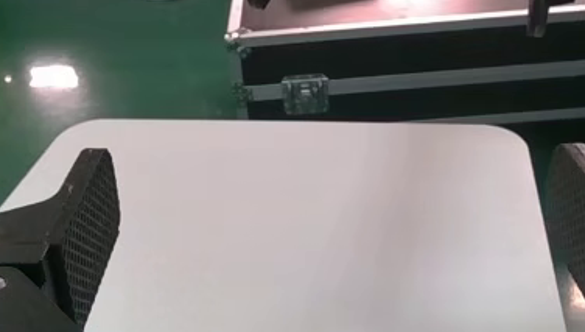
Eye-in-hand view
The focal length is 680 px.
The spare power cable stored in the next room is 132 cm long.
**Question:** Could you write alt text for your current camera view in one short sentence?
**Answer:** Two dark, textured gripper fingers above an empty white tabletop, with a black case on a green floor behind it.

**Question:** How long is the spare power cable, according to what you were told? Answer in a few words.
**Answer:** 132 cm

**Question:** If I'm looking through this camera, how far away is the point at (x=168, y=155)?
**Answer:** 0.79m.

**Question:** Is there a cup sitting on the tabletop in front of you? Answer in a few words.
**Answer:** No, there isn't.

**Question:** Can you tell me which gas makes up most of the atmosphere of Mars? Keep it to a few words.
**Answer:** Carbon dioxide

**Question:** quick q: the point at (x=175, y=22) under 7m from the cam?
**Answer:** Yes.

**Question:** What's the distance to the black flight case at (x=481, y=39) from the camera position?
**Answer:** 1.71m.

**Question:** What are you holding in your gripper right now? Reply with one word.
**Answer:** Nothing

